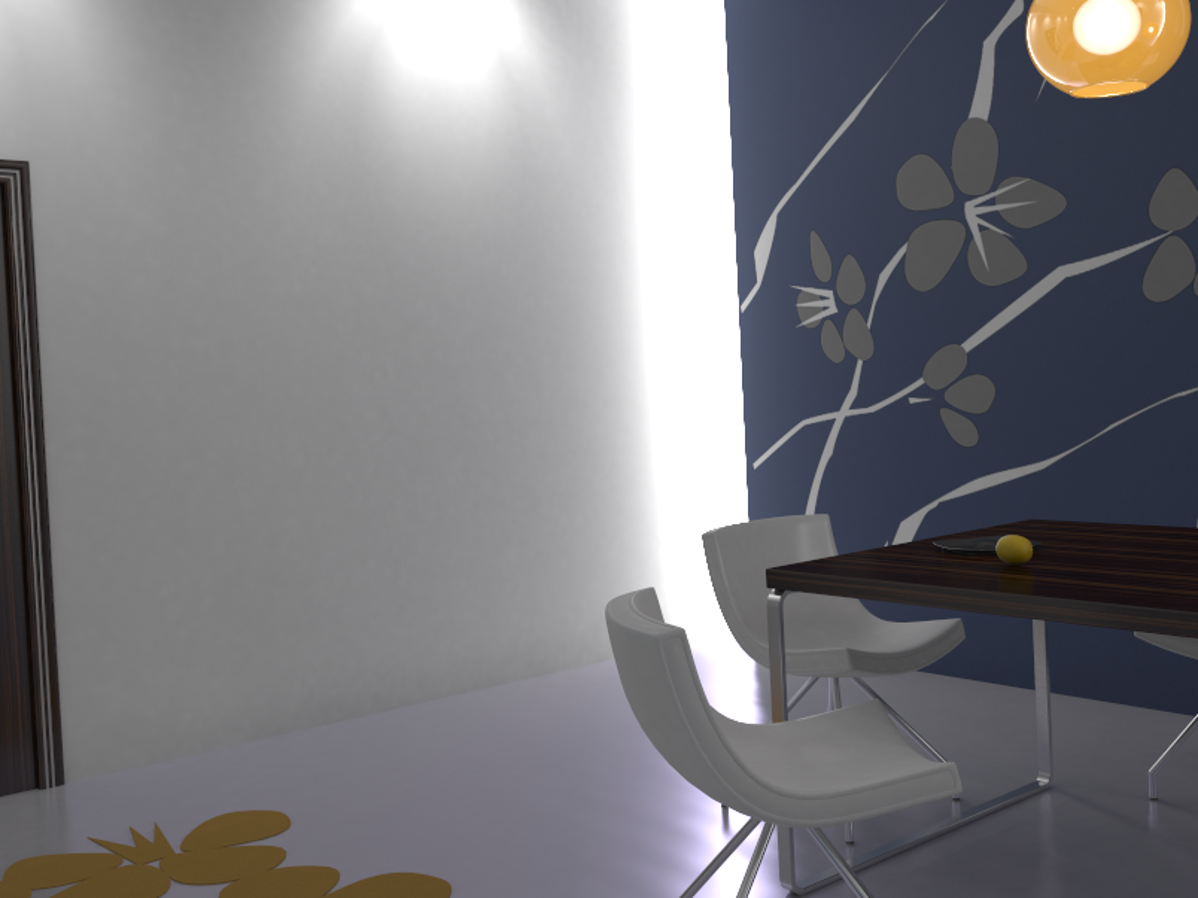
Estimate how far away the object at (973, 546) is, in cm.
328.6
